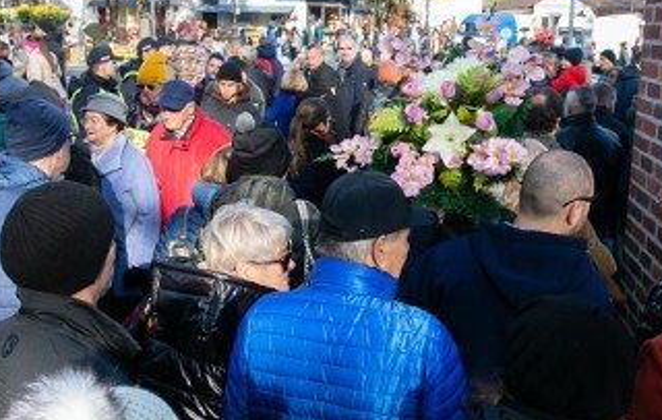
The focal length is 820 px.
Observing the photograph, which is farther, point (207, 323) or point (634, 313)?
point (634, 313)

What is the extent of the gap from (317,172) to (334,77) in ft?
15.1

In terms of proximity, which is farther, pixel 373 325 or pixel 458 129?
pixel 458 129

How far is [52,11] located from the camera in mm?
35880

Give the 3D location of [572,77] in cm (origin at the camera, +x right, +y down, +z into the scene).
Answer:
(270, -148, 927)

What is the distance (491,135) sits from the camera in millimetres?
3698

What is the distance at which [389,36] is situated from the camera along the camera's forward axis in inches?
167

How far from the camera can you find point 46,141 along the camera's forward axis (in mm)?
3709

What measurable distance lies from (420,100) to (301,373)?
6.15 ft

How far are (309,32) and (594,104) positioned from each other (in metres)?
22.4

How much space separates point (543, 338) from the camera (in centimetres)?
166

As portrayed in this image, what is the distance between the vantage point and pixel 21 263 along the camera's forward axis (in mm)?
2347

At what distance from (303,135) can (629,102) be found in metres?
5.37

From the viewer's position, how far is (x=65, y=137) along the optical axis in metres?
3.81

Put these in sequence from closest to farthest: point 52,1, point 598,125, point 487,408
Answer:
point 487,408 → point 598,125 → point 52,1

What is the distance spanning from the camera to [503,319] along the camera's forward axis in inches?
110

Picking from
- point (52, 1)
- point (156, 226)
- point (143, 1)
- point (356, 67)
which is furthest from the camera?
point (52, 1)

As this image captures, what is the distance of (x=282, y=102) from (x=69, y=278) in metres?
6.85

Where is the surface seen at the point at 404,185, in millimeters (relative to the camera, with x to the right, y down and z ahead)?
(322, -108, 3611)

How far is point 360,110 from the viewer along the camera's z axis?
9464 mm

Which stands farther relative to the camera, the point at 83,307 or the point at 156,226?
the point at 156,226

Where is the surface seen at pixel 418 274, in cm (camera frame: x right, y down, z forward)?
(33, 24, 306)

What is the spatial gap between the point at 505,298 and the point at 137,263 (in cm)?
246
